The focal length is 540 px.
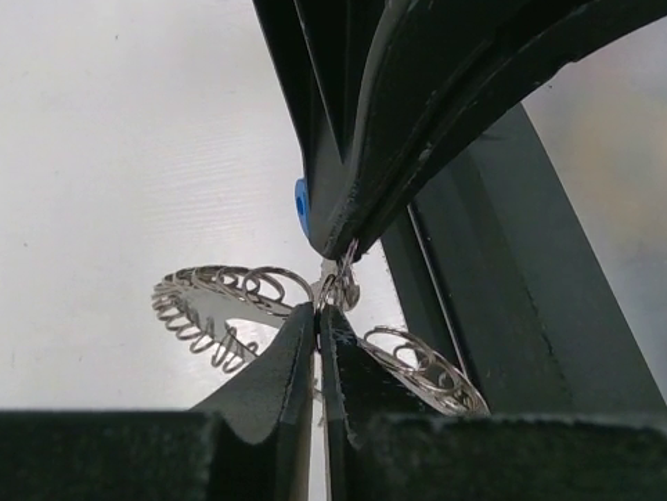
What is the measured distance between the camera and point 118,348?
1.192 feet

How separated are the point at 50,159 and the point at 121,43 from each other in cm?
13.3

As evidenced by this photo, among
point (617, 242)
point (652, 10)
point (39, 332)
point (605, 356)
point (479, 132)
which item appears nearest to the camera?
point (652, 10)

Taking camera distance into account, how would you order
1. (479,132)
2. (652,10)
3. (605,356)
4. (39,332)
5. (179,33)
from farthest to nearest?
(179,33) → (605,356) → (39,332) → (479,132) → (652,10)

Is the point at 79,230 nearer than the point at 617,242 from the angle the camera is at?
Yes

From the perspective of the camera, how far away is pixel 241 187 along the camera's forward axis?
430mm

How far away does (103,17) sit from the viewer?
0.493 meters

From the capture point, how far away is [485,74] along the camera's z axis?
4.02 inches

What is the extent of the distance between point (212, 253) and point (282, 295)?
67mm

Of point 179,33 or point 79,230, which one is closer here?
point 79,230

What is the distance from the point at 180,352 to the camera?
0.367 m

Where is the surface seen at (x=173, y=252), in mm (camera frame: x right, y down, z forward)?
(-118, 2, 399)

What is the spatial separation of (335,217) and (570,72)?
1.563ft

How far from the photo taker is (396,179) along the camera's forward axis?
0.421ft

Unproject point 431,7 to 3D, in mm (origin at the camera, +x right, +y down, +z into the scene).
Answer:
(14, -36, 80)

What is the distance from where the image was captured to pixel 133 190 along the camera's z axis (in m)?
0.418

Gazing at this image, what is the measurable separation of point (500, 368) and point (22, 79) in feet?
1.476

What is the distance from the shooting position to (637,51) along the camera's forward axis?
0.550 m

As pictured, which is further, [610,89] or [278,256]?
[610,89]

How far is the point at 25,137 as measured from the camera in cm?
42.8

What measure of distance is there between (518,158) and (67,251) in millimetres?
371

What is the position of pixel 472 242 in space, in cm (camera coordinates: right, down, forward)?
(10.9, -0.6, 43.0)

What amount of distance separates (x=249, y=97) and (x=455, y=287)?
0.237 meters
